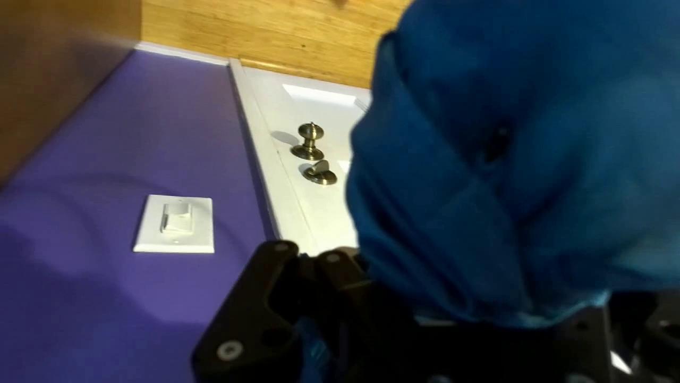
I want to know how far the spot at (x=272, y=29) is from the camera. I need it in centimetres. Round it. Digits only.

150

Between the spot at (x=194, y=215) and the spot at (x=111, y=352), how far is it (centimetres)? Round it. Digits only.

21

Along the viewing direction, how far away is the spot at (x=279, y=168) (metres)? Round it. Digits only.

0.66

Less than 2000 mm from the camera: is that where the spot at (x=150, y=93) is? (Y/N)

Y.

